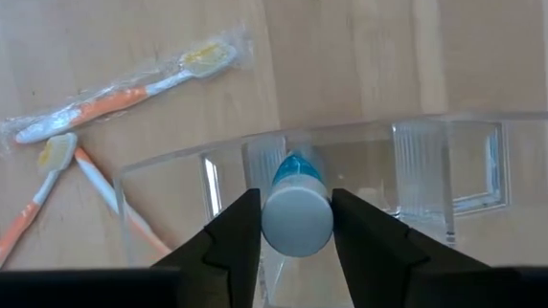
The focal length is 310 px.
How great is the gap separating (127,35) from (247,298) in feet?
0.60

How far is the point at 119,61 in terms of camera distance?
0.20 metres

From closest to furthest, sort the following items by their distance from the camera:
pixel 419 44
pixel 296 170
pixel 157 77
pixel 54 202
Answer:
pixel 296 170 → pixel 419 44 → pixel 157 77 → pixel 54 202

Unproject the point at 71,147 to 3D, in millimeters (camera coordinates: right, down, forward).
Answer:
(-138, -4, 209)

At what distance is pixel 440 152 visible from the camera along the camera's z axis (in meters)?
0.17

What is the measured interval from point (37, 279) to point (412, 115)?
173 mm

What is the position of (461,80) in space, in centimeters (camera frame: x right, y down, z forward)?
(9.9, -3.9, 16.3)

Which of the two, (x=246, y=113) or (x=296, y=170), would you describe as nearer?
(x=296, y=170)

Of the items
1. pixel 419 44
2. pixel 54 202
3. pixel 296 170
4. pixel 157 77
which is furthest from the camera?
pixel 54 202

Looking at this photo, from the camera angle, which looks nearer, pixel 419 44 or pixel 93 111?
pixel 419 44

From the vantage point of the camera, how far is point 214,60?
18.6cm

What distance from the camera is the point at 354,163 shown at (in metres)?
0.18

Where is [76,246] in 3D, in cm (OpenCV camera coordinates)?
(-14.4, 6.8, 22.4)

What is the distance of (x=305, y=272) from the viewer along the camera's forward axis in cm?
19.4

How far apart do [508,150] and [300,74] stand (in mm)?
117

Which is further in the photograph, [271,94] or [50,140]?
[50,140]

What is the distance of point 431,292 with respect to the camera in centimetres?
5.4

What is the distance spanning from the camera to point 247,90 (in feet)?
0.61

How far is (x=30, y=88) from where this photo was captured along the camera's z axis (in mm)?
214

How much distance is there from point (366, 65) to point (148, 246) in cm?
18.2

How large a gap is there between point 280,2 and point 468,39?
0.10m

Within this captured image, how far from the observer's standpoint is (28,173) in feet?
0.73

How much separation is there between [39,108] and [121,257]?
120 mm
